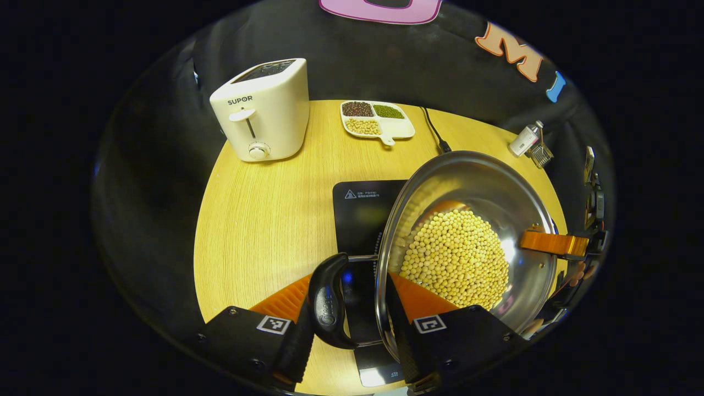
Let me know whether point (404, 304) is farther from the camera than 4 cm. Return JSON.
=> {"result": true}
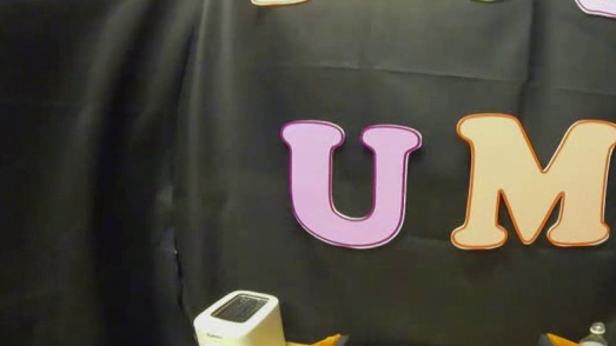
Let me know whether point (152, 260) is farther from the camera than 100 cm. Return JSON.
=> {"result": false}
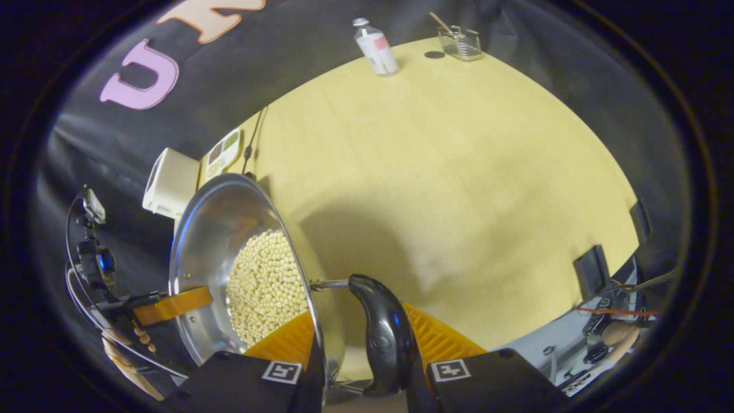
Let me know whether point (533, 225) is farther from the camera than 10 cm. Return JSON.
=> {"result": true}
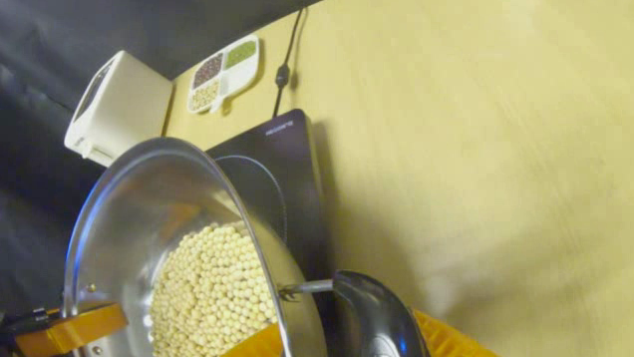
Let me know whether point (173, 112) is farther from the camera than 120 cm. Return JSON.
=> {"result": false}
